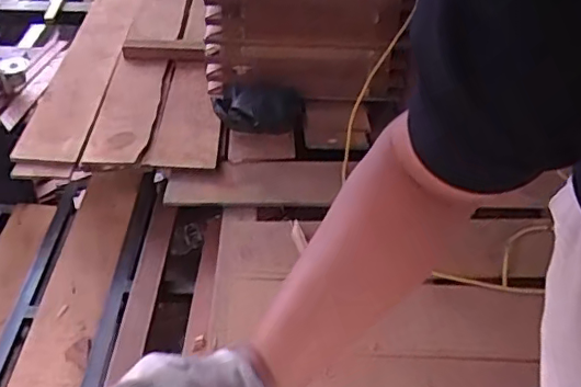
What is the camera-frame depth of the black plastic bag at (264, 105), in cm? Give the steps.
Edge pixels: (212, 105), (305, 108)
True span parallel to the image plane ≈ 28.2 cm
Apparent span = √((305 − 212)² + (108 − 105)²) = 93 px
Focal length ≈ 610 px
Distance = focal length × true span / apparent span = 610 × 28.2 / 93 = 185.0 cm
